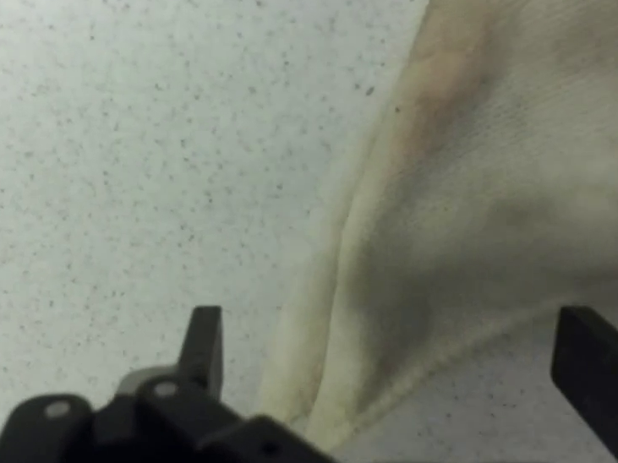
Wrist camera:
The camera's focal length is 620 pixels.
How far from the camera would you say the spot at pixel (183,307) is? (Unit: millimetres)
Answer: Around 241mm.
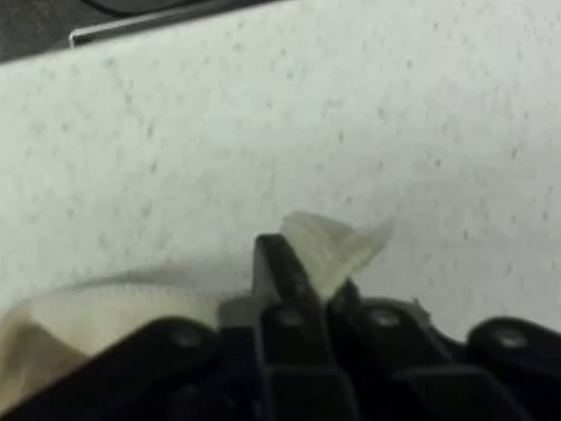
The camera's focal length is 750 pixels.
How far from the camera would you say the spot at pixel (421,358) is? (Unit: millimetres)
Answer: Around 119mm.
